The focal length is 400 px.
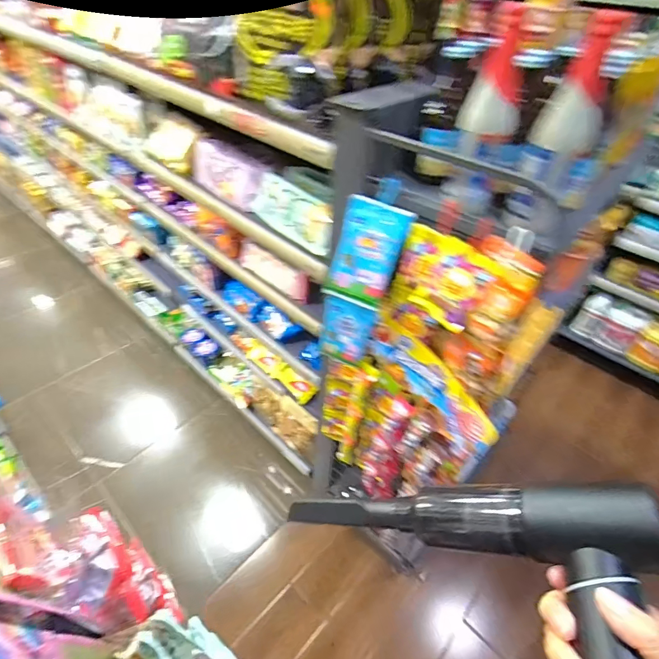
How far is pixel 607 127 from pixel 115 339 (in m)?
2.210

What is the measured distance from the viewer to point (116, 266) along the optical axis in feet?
6.167

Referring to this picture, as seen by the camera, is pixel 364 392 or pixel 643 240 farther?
pixel 643 240

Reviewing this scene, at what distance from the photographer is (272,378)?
132.7 cm

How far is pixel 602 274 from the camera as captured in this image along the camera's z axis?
1.681m

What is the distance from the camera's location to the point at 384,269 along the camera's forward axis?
620mm

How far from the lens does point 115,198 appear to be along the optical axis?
59.26 inches

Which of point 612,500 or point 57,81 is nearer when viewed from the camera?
point 612,500

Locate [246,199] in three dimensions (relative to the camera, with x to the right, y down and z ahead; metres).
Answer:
(-0.198, -0.308, 0.953)

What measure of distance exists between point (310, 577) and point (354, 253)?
109.6 cm

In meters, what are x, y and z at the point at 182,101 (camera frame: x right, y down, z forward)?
(-0.331, -0.512, 0.908)

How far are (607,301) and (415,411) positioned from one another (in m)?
1.514

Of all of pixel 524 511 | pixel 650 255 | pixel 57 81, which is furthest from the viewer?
pixel 650 255

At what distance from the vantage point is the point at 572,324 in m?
1.983

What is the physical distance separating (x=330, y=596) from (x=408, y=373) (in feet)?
3.037

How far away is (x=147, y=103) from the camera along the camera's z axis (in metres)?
1.089

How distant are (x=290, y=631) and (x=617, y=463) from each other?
1.481 metres

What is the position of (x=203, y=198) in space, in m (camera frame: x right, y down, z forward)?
(-0.341, -0.353, 1.080)

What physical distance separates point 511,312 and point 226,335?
111.5 cm

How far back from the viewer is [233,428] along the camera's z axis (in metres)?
1.706

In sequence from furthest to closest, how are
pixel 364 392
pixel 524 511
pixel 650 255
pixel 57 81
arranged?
pixel 650 255, pixel 57 81, pixel 364 392, pixel 524 511

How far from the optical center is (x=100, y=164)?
1.432m

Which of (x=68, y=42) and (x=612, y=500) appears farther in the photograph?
(x=68, y=42)
